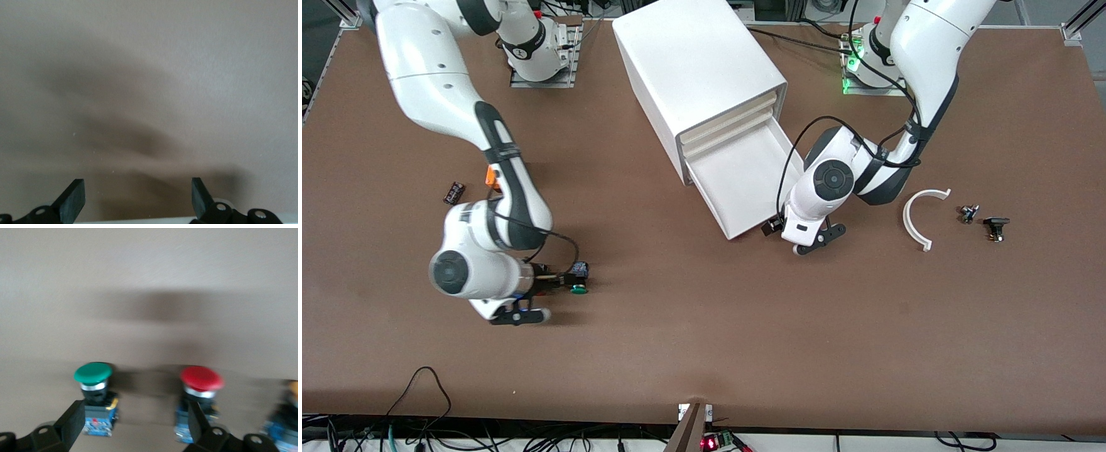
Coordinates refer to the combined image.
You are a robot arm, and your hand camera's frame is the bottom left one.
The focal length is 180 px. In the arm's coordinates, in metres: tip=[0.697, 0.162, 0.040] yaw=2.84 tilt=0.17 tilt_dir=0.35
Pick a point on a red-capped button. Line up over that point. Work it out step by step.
Red-capped button: at (201, 378)
Going straight down, the gripper lands at: (145, 385)
Gap right in the picture ~ 0.058 m
Gap up in the picture ~ 0.022 m
Picture right, in the arm's axes = (cos(yaw), sin(yaw)) = (cos(2.84), sin(2.84)) = (-0.955, 0.297)
Picture up, in the arm's axes = (-sin(yaw), cos(yaw)) = (-0.297, -0.955)
Move = gap right * picture right + gap up * picture up = 0.058 * (-0.955, 0.297) + 0.022 * (-0.297, -0.955) = (-0.062, -0.004) m
Target = tip + move = (0.697, 0.162) + (-0.062, -0.004) = (0.635, 0.158) m
Distance to move = sqrt((-0.062)**2 + (-0.004)**2) = 0.062 m
Lined up already (within 0.02 m)? 0.062 >= 0.02, so no
